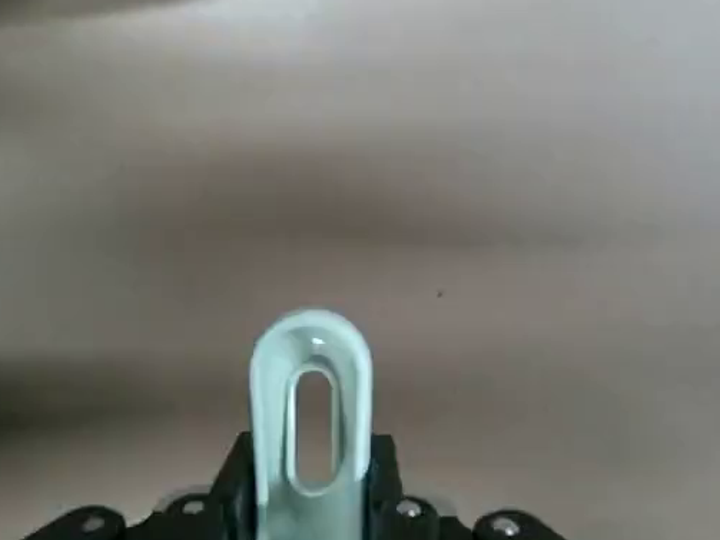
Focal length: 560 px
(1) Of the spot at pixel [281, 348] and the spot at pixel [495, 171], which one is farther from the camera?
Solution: spot at pixel [495, 171]
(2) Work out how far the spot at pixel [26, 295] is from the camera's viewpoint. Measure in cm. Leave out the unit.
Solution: 38.4
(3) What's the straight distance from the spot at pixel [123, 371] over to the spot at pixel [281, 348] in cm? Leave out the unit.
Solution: 30.2
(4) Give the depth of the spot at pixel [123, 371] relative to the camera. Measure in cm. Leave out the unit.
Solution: 39.1
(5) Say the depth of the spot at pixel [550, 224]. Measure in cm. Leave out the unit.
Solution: 35.4
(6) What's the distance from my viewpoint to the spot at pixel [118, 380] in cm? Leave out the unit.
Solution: 39.3
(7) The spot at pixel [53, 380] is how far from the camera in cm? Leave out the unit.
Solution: 39.6
